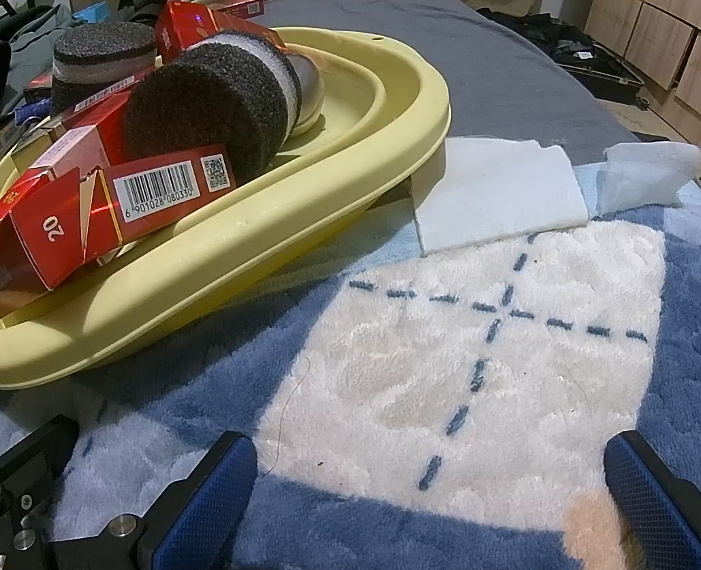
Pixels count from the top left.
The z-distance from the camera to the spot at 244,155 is 16.0 cm.
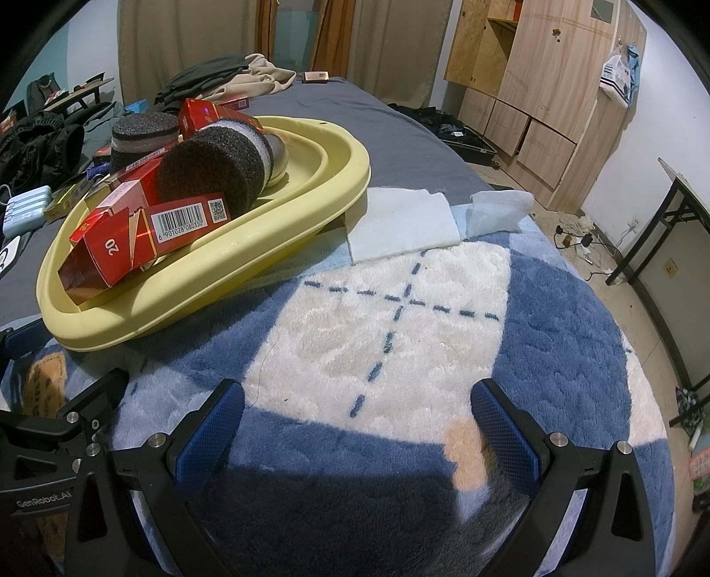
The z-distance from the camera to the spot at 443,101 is 168.1 cm.
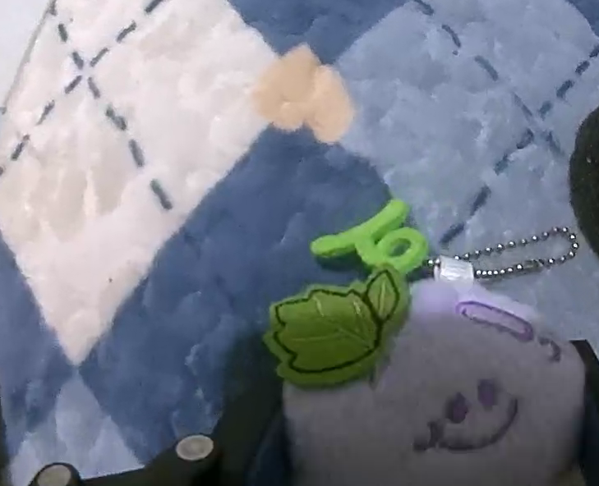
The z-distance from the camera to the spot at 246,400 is 9.7 cm.
